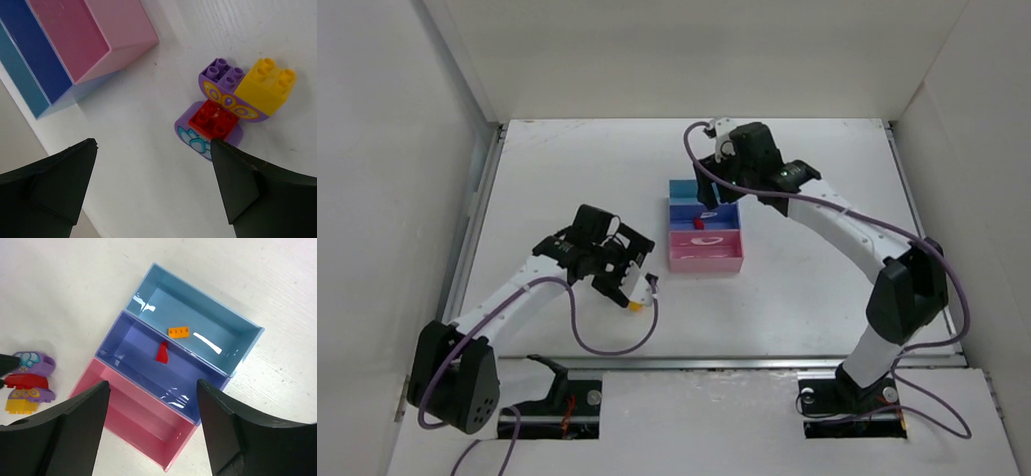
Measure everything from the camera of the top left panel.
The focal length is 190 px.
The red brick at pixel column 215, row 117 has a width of 0.031 m.
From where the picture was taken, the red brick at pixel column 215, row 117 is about 0.160 m away.
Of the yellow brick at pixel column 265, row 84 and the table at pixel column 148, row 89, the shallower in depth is the yellow brick.
